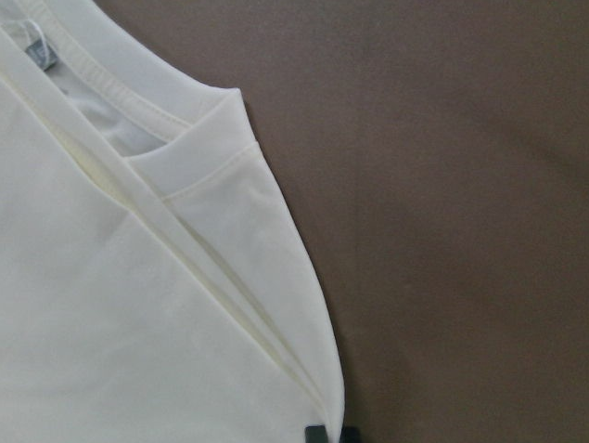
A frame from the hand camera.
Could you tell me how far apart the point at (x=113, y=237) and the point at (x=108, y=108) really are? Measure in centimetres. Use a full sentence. The segment joining the point at (x=113, y=237) and the point at (x=108, y=108) has a length of 5.5 centimetres.
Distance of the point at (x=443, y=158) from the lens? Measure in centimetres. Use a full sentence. The z-distance from the camera to the point at (x=443, y=158) is 15.4 centimetres.
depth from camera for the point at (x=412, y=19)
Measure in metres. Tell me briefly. The point at (x=412, y=19) sits 0.157 metres from the camera.
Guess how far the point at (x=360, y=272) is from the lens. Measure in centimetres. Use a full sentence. The distance between the lens and the point at (x=360, y=272) is 16.0 centimetres.
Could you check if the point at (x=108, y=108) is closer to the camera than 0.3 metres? yes
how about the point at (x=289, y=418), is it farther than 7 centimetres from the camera yes
